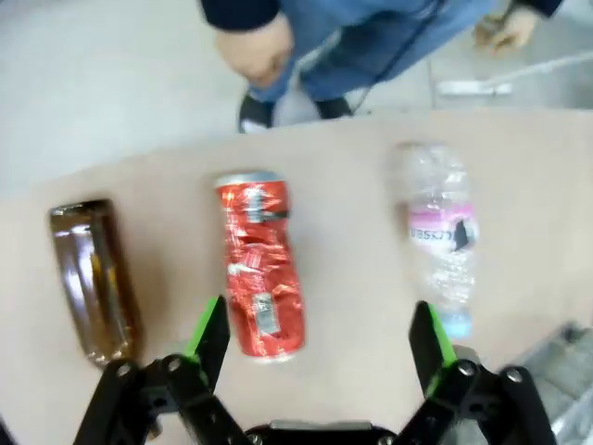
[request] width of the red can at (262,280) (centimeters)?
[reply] Close to 4.5 centimeters.
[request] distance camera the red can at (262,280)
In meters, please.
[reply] Somewhere near 0.219 meters.
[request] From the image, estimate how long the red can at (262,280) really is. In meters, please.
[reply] Looks like 0.127 meters.
